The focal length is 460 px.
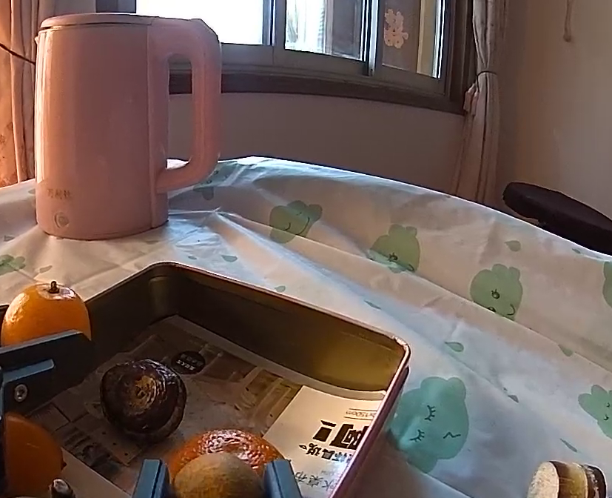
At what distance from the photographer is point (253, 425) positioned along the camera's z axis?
20.0cm

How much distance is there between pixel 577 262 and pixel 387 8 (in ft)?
5.877

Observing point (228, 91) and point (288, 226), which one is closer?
point (288, 226)

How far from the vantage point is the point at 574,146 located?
207.2cm

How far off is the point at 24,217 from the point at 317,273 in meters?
0.310

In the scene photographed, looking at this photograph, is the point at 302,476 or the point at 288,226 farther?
the point at 288,226

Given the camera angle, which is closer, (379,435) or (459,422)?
(379,435)

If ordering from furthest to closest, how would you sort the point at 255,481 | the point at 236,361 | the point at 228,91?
the point at 228,91 > the point at 236,361 > the point at 255,481

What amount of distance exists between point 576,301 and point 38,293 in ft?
1.209

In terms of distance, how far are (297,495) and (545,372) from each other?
25.7 centimetres

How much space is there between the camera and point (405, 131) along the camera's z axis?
6.271ft

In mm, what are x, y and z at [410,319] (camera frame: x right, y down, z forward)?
(74, 46, 311)

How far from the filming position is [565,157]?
6.955ft

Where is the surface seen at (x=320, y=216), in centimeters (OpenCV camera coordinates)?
(1.3, -2.9, 41.4)

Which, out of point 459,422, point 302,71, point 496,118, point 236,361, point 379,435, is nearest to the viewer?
point 379,435

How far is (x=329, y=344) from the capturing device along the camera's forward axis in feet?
0.734

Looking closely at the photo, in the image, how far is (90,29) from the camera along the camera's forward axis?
0.328 metres

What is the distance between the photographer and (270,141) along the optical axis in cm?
144.0

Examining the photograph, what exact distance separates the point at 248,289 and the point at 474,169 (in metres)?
2.190

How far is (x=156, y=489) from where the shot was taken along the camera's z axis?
0.090m

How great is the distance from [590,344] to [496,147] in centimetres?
213.8

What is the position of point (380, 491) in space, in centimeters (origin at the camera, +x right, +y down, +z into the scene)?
(3.6, 10.0, 17.3)

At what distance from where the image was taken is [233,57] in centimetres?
131.7
